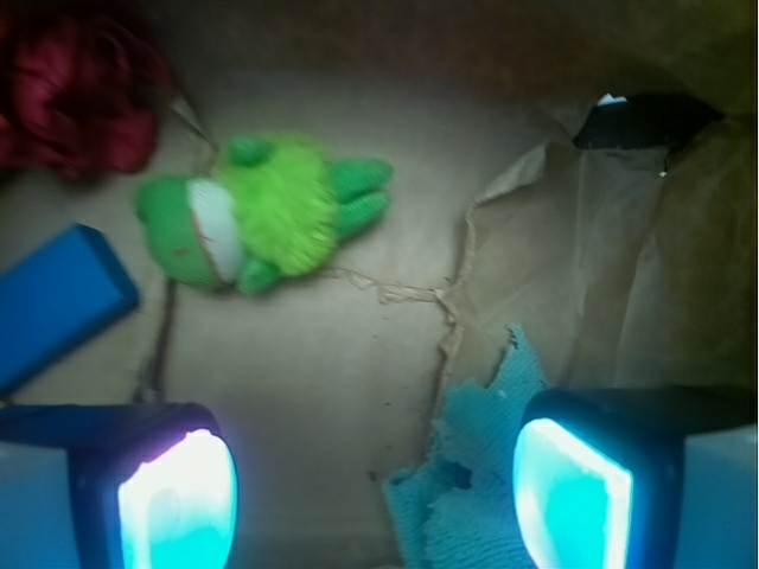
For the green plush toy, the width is 4.3 centimetres.
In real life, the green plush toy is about 7.5 centimetres long.
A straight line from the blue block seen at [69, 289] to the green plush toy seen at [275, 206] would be 7.2 centimetres long.
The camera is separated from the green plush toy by 11.3 centimetres.
